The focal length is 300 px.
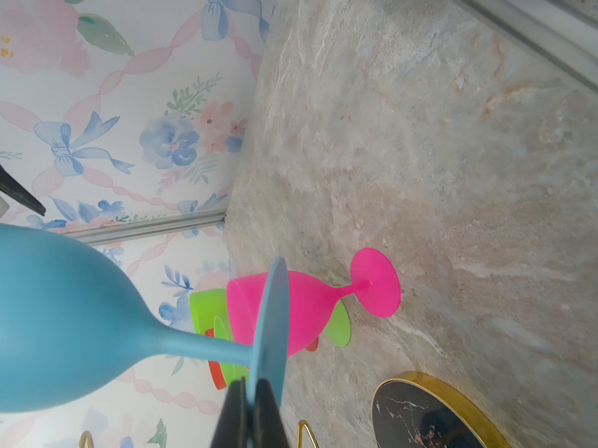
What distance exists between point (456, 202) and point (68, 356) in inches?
10.93

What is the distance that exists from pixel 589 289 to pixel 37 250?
28.9 cm

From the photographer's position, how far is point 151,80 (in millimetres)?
517

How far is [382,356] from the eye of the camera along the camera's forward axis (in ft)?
1.23

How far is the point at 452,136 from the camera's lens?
0.27 metres

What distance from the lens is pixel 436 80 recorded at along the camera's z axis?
26.9cm

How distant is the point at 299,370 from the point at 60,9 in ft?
2.18

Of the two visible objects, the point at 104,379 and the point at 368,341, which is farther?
the point at 368,341

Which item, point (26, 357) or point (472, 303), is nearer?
point (26, 357)

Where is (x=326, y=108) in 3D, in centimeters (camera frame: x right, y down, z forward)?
(3.0, -13.6, 39.2)

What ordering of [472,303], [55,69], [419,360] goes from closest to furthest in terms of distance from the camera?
[472,303]
[419,360]
[55,69]

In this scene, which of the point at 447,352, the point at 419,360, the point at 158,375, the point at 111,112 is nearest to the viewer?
the point at 447,352

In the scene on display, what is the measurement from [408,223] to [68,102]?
0.57m

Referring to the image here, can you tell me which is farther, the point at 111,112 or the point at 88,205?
the point at 88,205

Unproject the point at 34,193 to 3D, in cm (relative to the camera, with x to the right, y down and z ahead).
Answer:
(-58.3, -6.4, 58.0)

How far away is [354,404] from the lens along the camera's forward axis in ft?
1.43

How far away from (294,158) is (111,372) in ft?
1.34

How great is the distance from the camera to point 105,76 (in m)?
0.47

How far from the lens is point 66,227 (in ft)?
2.29

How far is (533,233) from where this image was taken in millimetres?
232

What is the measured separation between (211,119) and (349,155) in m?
0.40

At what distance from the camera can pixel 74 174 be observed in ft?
1.93

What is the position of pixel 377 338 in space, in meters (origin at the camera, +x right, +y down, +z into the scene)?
(0.087, 0.125, 0.378)
